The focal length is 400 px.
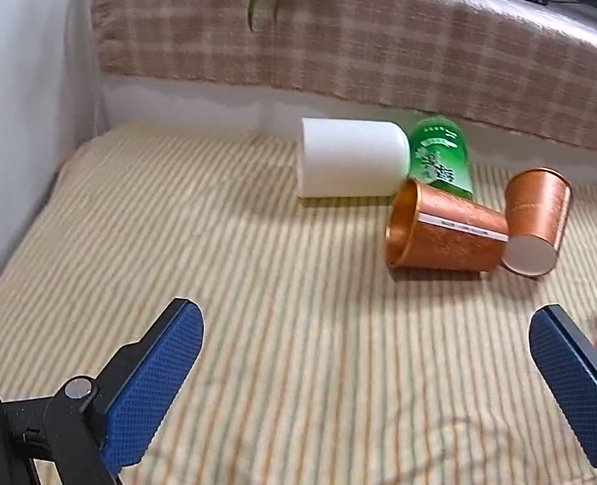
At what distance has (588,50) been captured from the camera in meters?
0.308

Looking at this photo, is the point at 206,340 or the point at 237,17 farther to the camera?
the point at 237,17

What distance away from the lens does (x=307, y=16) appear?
1.148 feet

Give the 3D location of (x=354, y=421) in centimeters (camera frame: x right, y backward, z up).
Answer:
(3.1, -22.7, -11.2)

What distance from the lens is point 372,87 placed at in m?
0.389

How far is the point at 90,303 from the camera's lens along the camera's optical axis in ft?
0.897

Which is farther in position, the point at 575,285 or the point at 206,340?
the point at 575,285

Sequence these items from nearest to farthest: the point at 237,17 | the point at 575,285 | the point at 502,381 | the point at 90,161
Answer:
the point at 502,381, the point at 575,285, the point at 237,17, the point at 90,161

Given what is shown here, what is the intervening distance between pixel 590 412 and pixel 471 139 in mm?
411

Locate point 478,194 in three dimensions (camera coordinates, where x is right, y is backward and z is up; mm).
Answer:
(195, -401, 50)

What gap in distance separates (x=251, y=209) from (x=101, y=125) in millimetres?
272

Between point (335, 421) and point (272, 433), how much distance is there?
3.9cm

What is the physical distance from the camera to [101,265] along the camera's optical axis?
0.300m

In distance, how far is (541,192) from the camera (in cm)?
30.7

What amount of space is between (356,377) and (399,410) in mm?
36

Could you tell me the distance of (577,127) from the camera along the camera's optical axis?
0.373 meters

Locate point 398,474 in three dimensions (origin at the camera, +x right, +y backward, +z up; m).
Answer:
(0.052, -0.200, -0.138)

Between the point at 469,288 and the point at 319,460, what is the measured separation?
0.186 meters

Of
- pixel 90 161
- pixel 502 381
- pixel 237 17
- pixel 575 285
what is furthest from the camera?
pixel 90 161

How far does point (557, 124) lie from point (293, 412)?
41.5cm

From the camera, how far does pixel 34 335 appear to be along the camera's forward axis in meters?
0.246

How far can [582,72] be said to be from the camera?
1.071 feet
